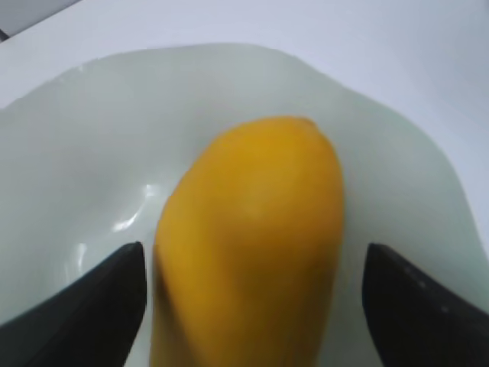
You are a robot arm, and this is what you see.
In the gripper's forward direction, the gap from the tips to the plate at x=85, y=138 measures 0.05 m.
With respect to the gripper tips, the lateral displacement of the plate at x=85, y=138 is 0.07 m to the left.
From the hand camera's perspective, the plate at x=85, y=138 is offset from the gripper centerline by 0.03 m up.
